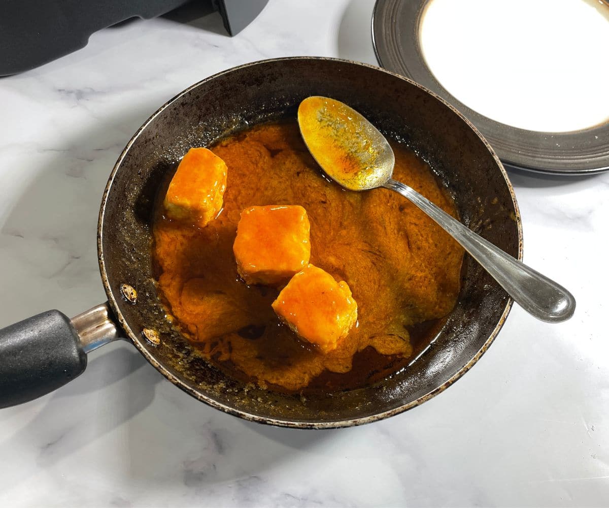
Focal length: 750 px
**Question:** the orange coated tofu cube at [317, 308], width
[A] 37.1 centimeters
[B] 17.3 centimeters
[C] 3.7 centimeters
[D] 8.0 centimeters
**Answer:** C

**Question:** Could you tell me the width of the pan rim at [255, 416]?
[A] 7.8 centimeters
[B] 20.4 centimeters
[C] 12.7 centimeters
**Answer:** B

**Question:** Sanity check: how long is the metal spoon really?
[A] 20.9 centimeters
[B] 38.7 centimeters
**Answer:** A

**Question:** Which one is more in the foreground, the metal spoon or the spoon handle at [500, 265]?
[A] the metal spoon
[B] the spoon handle
**Answer:** B

**Question:** Give an estimate of the distance between the pan rim at [255, 416] and the metal spoon at [376, 169].
[A] 80.3 centimeters
[B] 17.7 centimeters
[C] 37.7 centimeters
[D] 171.1 centimeters
**Answer:** B

**Question:** longest dimension the spoon handle at [500, 265]
[A] 11.8 centimeters
[B] 5.6 centimeters
[C] 51.8 centimeters
[D] 24.7 centimeters
**Answer:** A

